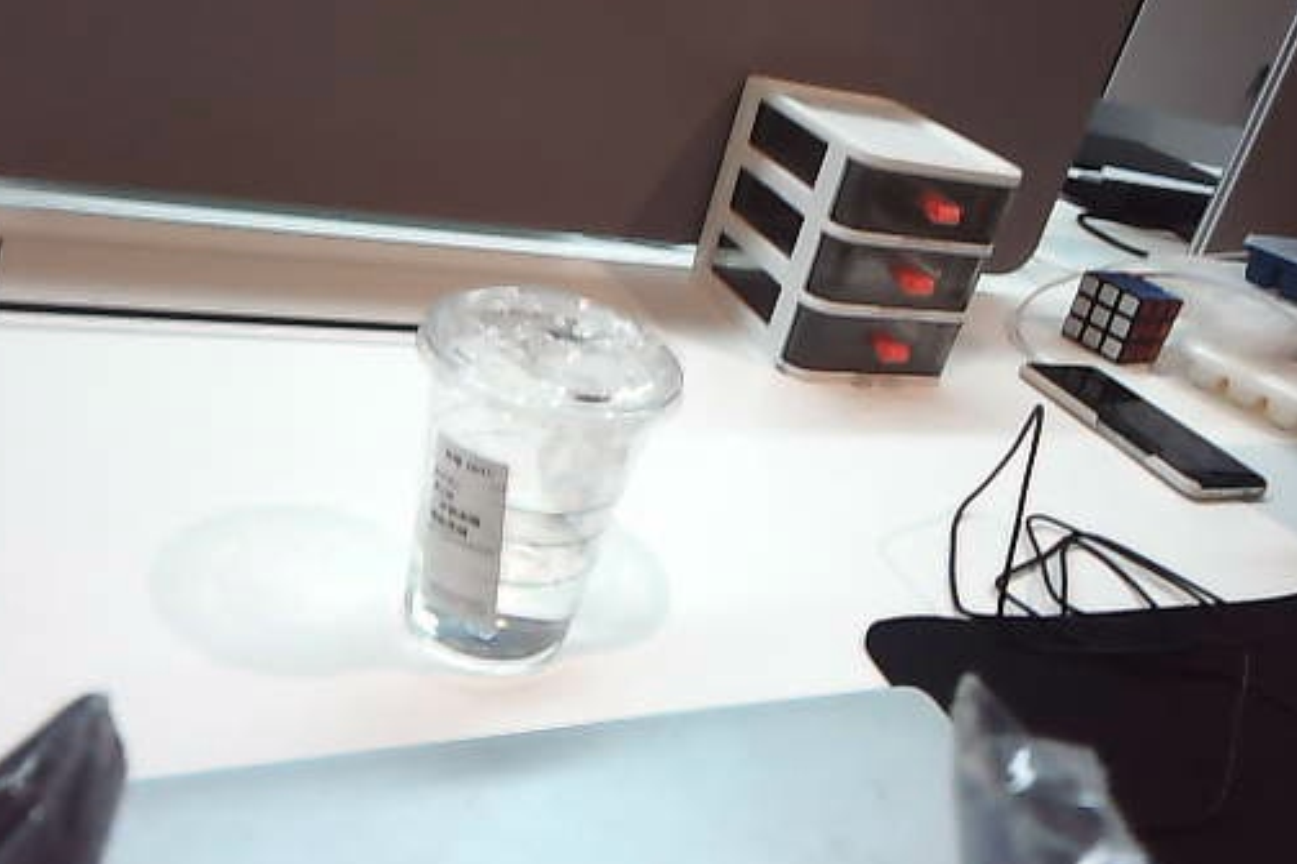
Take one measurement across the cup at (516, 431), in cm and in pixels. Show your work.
Physical size: about 13.7 cm
Edge pixels: (420, 635), (580, 297)
Size in pixels = sqrt((580 - 420)^2 + (635 - 297)^2) = 374 px
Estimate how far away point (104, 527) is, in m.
0.447
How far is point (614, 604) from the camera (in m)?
0.484
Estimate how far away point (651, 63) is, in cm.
78.7
